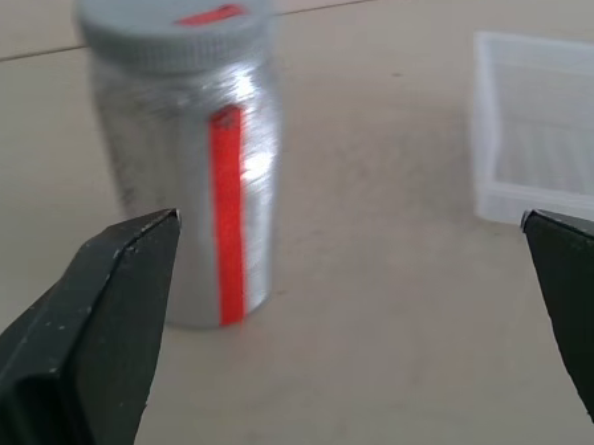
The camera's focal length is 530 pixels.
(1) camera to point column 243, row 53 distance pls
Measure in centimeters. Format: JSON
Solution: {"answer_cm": 12.5}
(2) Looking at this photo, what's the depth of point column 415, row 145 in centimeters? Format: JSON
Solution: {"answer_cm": 26.7}
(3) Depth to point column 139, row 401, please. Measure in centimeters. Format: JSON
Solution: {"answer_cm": 8.0}
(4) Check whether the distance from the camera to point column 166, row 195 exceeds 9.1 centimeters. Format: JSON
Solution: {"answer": true}
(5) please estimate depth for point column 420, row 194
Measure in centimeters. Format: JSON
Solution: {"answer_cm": 24.1}
